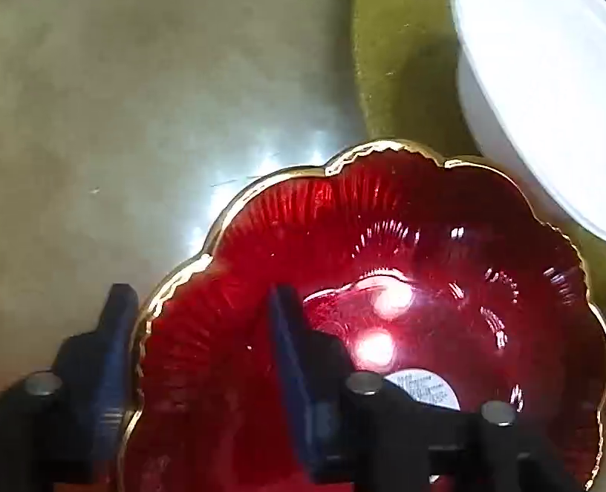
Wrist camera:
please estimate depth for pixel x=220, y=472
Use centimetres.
11.7 cm
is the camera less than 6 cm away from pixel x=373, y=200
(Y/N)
N
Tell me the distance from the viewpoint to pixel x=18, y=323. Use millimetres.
141 mm
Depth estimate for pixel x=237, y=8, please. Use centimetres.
19.1 cm
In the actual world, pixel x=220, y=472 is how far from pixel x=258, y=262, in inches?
2.4 in
